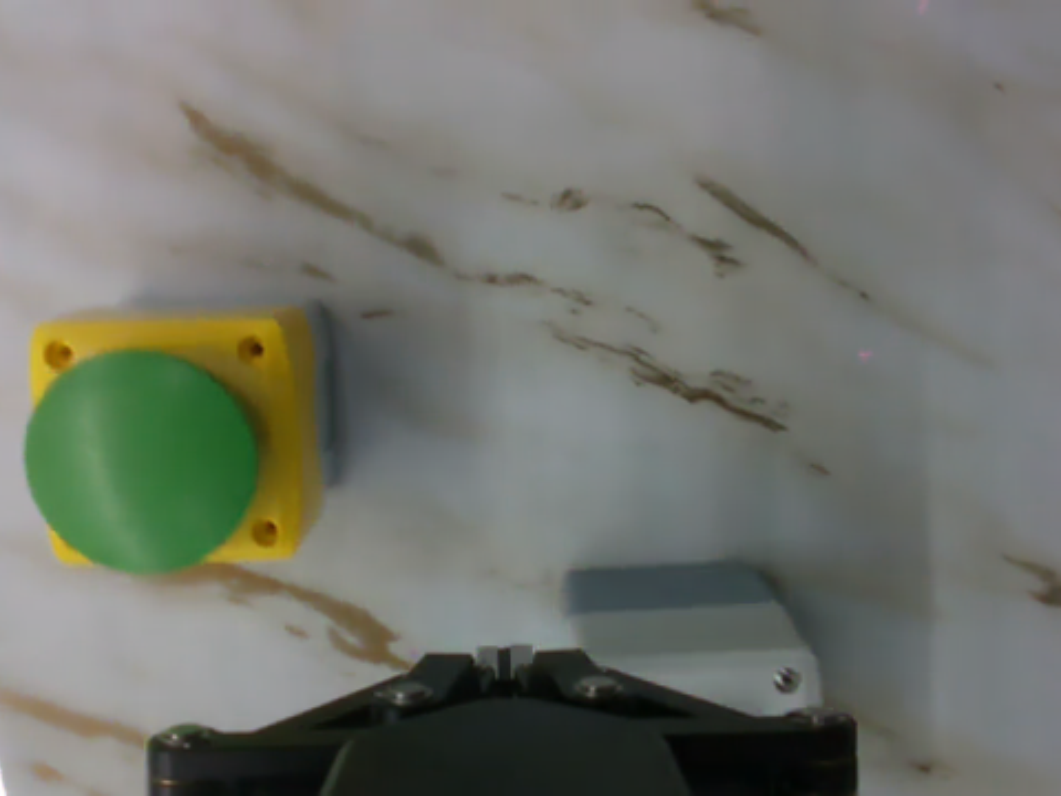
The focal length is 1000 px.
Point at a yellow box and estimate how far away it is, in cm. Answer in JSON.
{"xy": [253, 346], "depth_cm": 28.4}
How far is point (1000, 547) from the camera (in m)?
0.363
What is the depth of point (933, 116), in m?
0.336
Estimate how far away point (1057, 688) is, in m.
0.373
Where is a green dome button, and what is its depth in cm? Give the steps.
Pixel: (140, 441)
Edge pixels: (45, 394), (235, 527)
Span in pixels = sqrt((235 - 45)**2 + (527 - 394)**2) = 232 px
Real span ~ 5.9 cm
Depth = focal length * real span / span in pixels = 1000 * 5.9 / 232 = 25.4 cm
